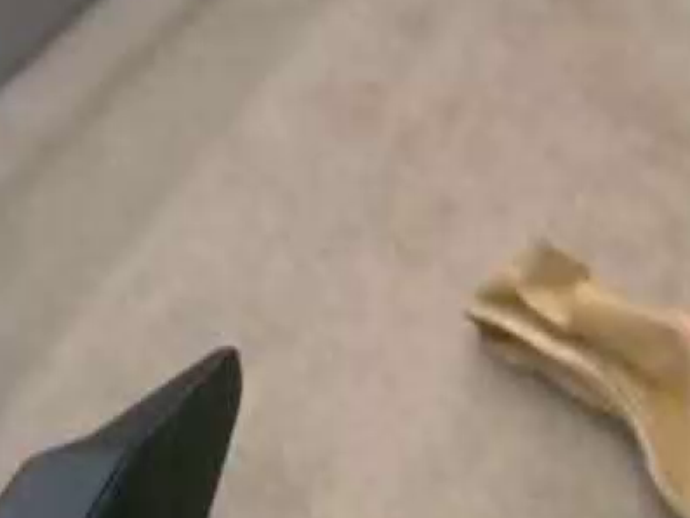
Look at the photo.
Q: Guess how far pixel (322, 59) is from the lens. Report lengths in mm.
A: 874 millimetres
Q: Along the viewing direction, how far away is pixel (160, 132), in mm?
A: 852 millimetres
Q: Depth to pixel (11, 404), please. Report lengths in mm.
A: 636 millimetres
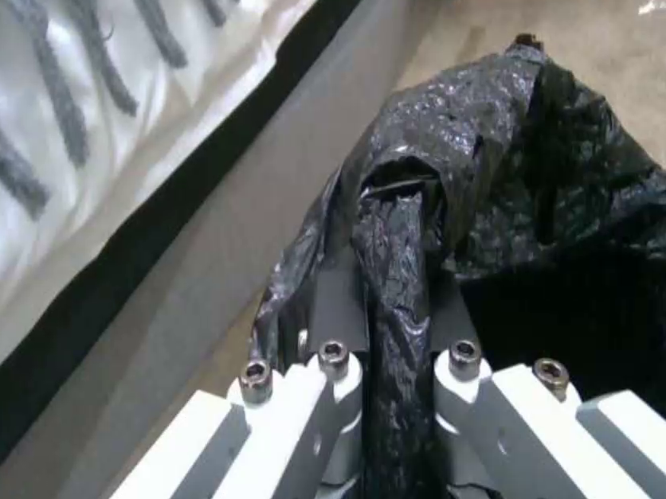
Q: Guess how far pixel (411, 108) is from the lens. Report lengths in mm.
A: 121 millimetres
Q: Along the viewing direction, how far away is pixel (411, 460), in mm?
A: 95 millimetres
Q: Depth to pixel (124, 241), please. Report lengths in mm.
A: 401 millimetres
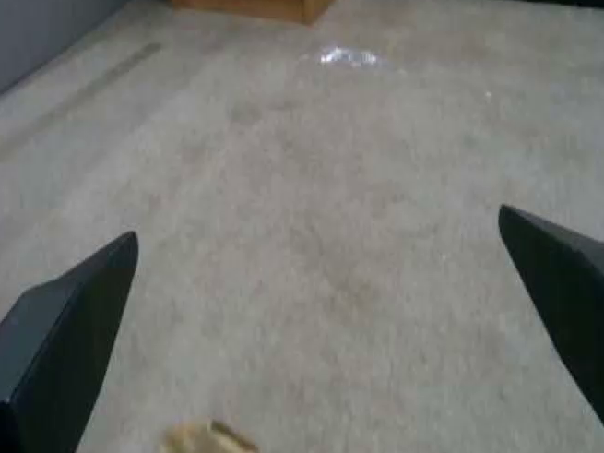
Q: Guess how far pixel (46, 172) is from the lens. Report lengths in mm.
A: 659 millimetres
Q: Along the viewing direction, how far away is pixel (441, 226), in mm?
A: 571 millimetres
Q: Depth to pixel (317, 407), please. Report lengths in mm.
A: 409 millimetres
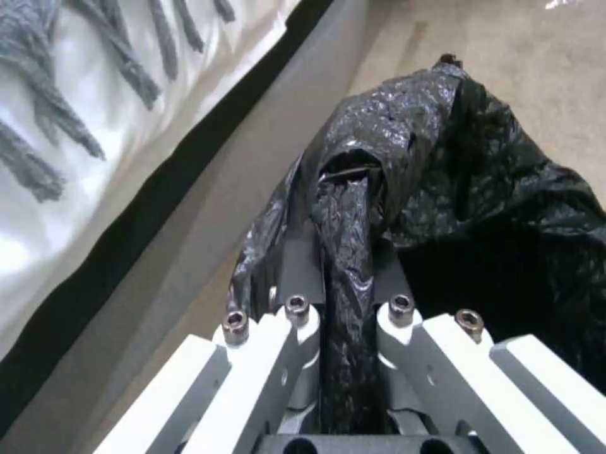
Q: Guess how far pixel (548, 221) is from the lens. Report lengths in mm.
A: 180 millimetres
Q: Along the viewing direction, how far away is pixel (463, 244), in mm?
A: 185 millimetres
Q: Depth to pixel (340, 401), please. Report lengths in mm.
A: 97 millimetres
